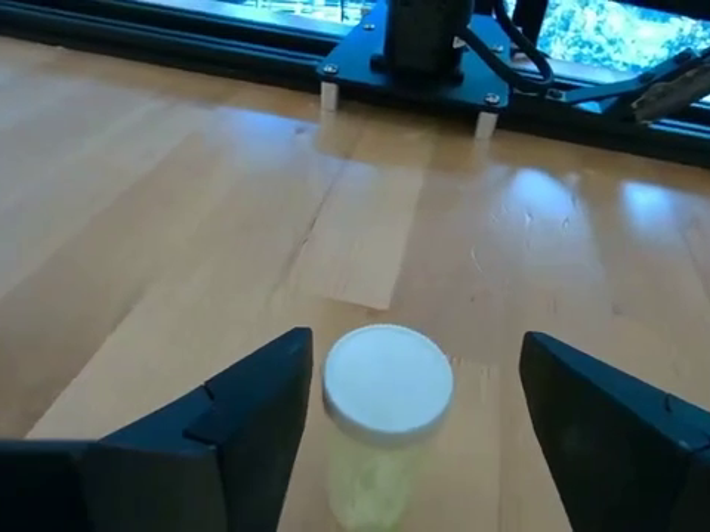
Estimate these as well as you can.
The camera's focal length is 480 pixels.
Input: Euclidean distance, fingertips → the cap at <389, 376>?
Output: The cap at <389, 376> is 1.5 centimetres away.
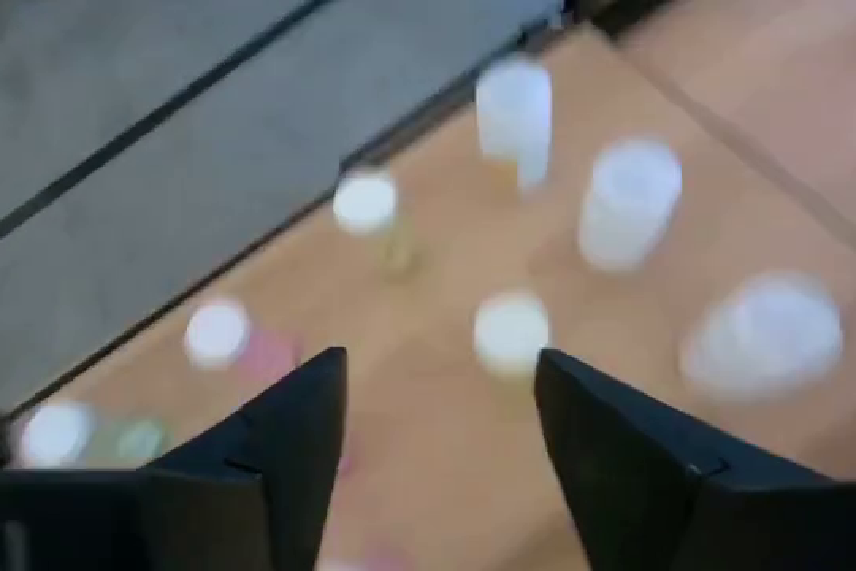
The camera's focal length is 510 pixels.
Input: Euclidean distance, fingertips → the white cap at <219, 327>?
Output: The white cap at <219, 327> is 12.9 centimetres away.
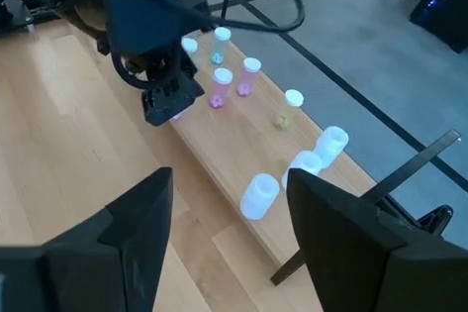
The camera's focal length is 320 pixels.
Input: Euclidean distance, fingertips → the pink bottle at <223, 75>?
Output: The pink bottle at <223, 75> is 36.2 centimetres away.
